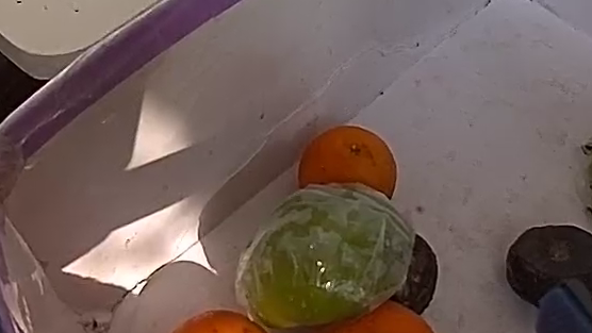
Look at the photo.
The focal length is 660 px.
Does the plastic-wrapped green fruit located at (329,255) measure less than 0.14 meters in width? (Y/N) Y.
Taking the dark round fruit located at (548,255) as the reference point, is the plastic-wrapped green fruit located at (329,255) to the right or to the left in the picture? Left.
